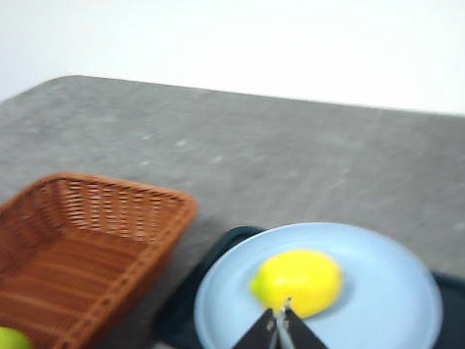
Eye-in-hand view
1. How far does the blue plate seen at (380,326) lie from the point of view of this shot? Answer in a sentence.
The distance between the lens and the blue plate seen at (380,326) is 14 in.
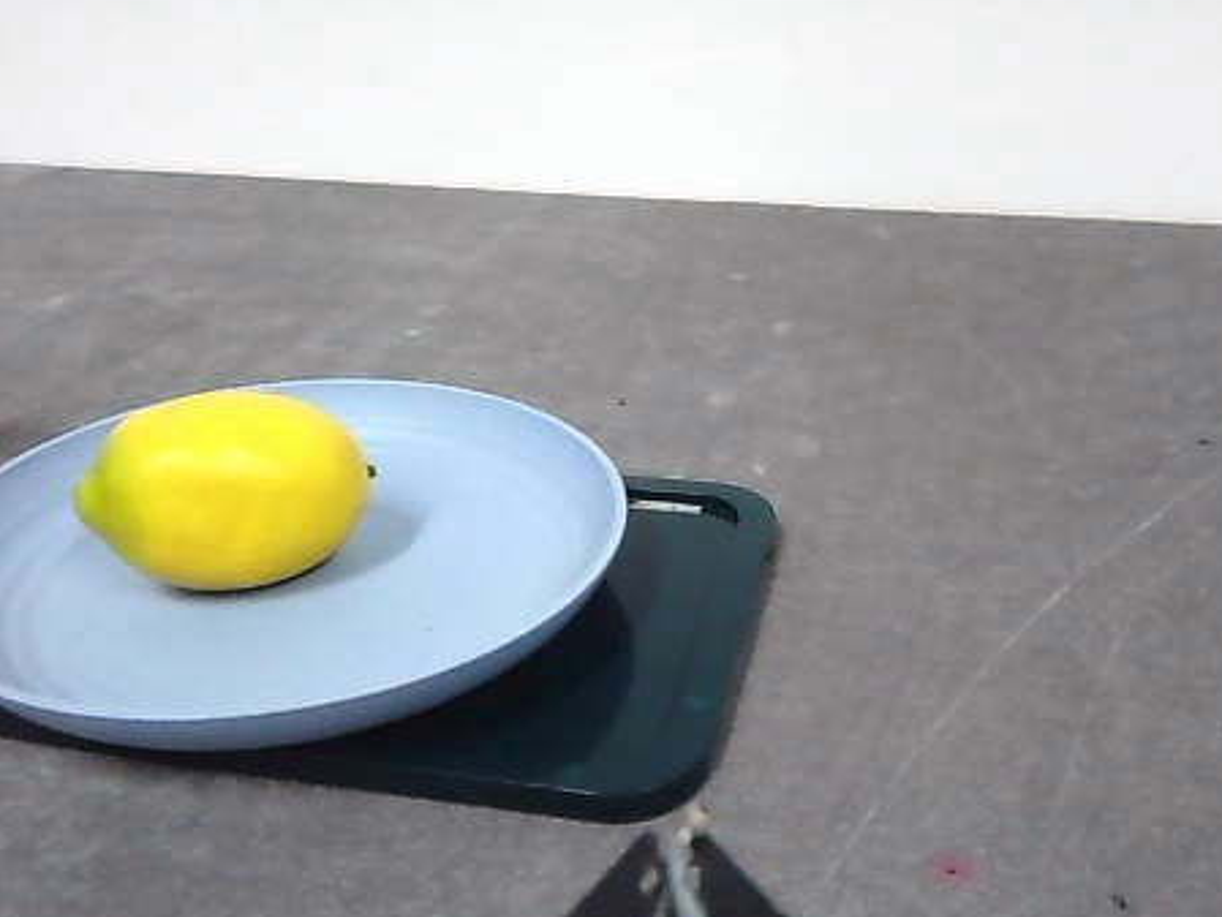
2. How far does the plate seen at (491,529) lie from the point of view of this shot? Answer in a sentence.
The distance between the lens and the plate seen at (491,529) is 15 in.
